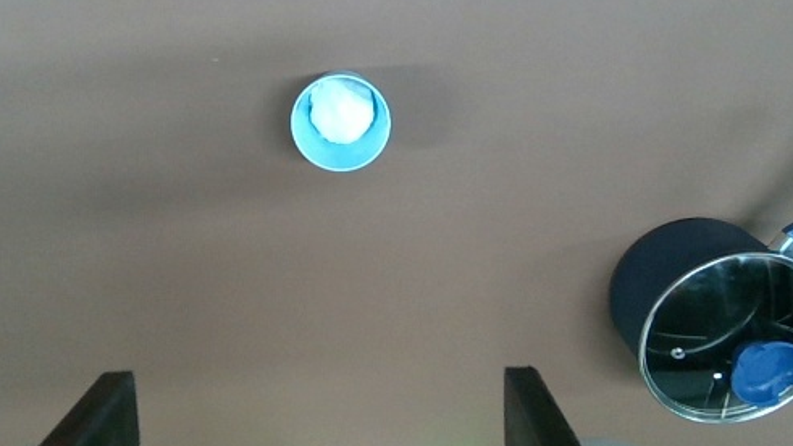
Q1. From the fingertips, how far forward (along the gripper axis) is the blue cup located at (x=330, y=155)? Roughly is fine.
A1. 0.39 metres

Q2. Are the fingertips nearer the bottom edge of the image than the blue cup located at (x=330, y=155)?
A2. yes

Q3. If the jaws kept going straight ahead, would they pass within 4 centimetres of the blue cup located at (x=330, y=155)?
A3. yes

